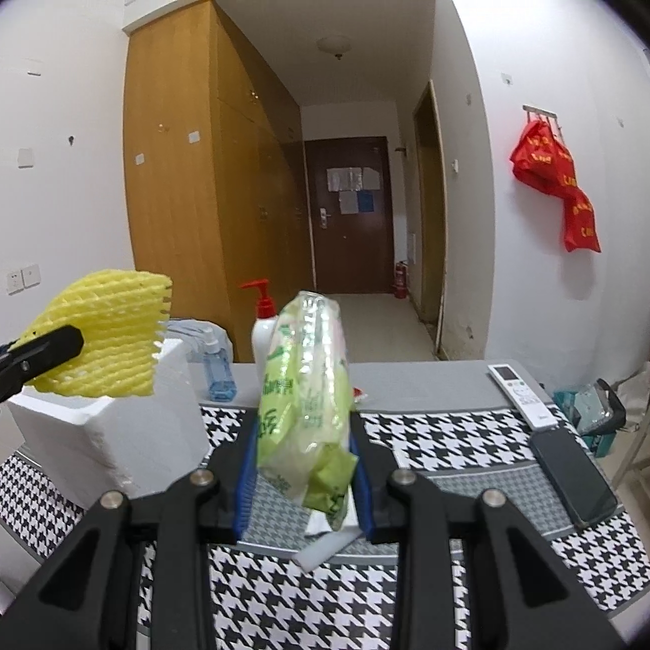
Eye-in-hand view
If this shot were displayed unmirrored, unlike a selfie preview, is the red-pump lotion bottle at (262, 330) on the left or right of the remote? left
Starting above the remote, does the gripper need to move left in the image to reach the red-pump lotion bottle at (262, 330)? yes
Would swinging the camera right bring the box at (111, 440) closer to the middle of the image? no
